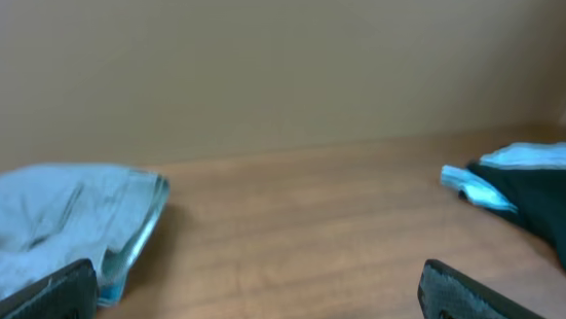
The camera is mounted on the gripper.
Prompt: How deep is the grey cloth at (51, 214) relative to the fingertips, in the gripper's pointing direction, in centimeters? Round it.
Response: 28 cm

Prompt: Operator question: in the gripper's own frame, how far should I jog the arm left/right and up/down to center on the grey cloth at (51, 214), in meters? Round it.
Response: Left: 0.27 m / down: 0.18 m

